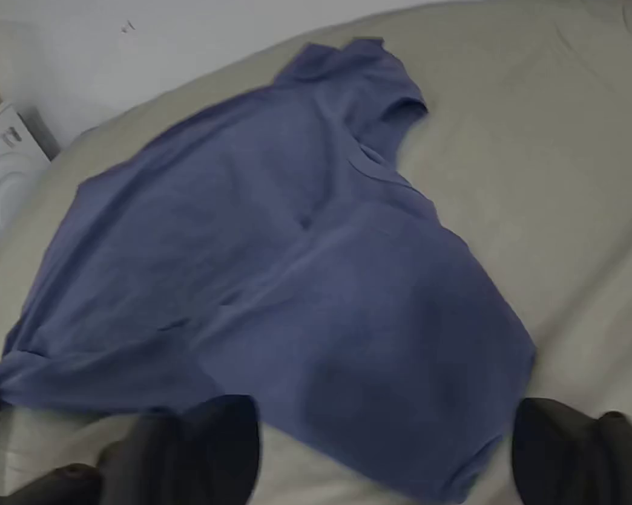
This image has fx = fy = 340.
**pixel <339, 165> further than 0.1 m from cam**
yes

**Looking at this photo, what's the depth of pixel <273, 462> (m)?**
roughly 0.171 m

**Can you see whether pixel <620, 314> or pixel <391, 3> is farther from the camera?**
pixel <391, 3>

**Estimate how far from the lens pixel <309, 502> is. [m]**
roughly 0.149 m

